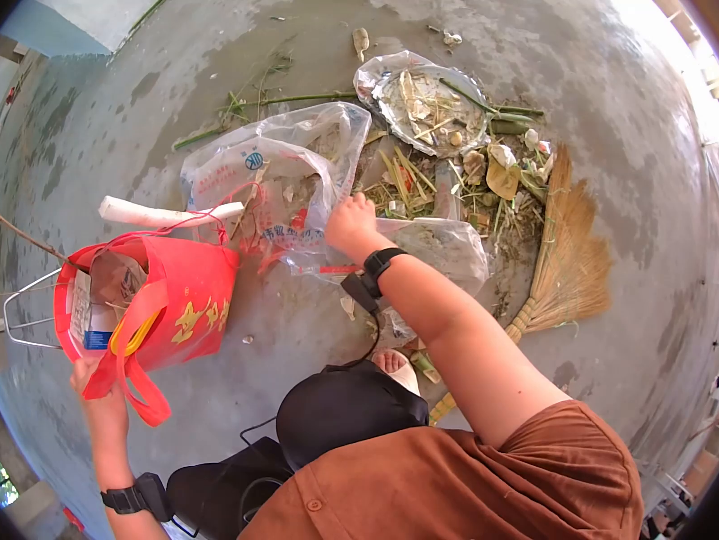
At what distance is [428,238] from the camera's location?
596 millimetres

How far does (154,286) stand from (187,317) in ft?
0.42

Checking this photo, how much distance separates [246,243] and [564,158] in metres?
0.89

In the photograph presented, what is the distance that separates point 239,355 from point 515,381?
2.180 ft

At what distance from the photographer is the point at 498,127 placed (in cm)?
60.5

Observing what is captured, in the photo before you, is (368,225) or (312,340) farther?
(312,340)

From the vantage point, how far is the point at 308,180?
65.2 cm

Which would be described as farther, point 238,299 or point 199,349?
point 238,299

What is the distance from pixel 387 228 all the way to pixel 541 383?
1.429 feet

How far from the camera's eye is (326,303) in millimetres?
663

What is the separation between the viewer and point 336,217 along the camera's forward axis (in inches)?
18.70

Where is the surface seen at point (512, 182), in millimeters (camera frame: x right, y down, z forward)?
(386, -217, 593)

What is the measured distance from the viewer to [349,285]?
416 mm

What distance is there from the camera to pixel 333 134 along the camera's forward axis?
2.132ft

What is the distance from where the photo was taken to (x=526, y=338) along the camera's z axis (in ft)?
2.05

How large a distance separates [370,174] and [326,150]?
0.445 ft

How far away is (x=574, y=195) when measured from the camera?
0.59 meters

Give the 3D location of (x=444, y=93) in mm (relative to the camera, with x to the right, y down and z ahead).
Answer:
(224, -454, 585)

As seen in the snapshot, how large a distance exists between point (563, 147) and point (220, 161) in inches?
35.48

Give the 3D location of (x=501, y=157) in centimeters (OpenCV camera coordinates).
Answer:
(36.1, -28.2, 59.2)
